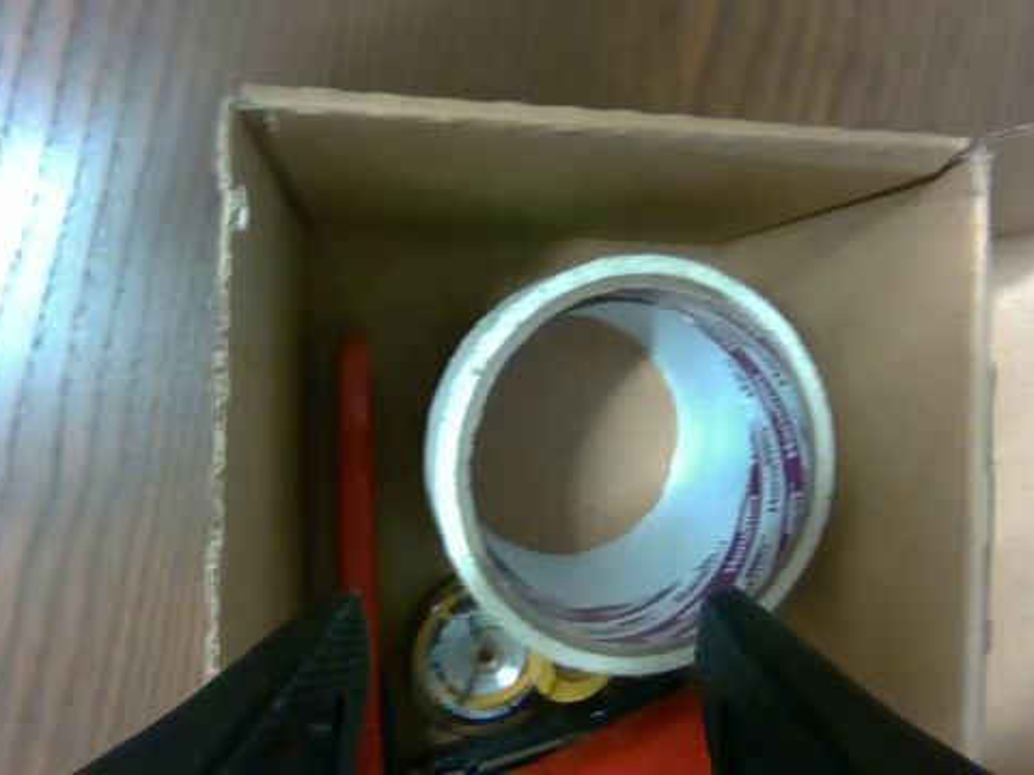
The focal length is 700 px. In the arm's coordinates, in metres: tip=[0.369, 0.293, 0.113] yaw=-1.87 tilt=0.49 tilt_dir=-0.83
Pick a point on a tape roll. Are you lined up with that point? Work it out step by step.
Tape roll: pixel (597, 606)
Where the gripper would land: (470, 554)
Offset right in the picture ≈ 0.039 m
Offset up in the picture ≈ -0.025 m
Picture right, in the arm's axes = (cos(yaw), sin(yaw)) = (cos(-1.87), sin(-1.87)) = (-0.295, -0.956)
Picture up, in the arm's axes = (-sin(yaw), cos(yaw)) = (0.956, -0.295)
Move = offset right * picture right + offset up * picture up = 0.039 * (-0.295, -0.956) + (-0.025) * (0.956, -0.295) = (-0.035, -0.030) m
Target = tip + move = (0.369, 0.293) + (-0.035, -0.030) = (0.334, 0.263) m
Length of the move = sqrt((-0.035)^2 + (-0.030)^2) = 0.046 m
Lined up (within 0.02 m)? 0.046 >= 0.02, so no
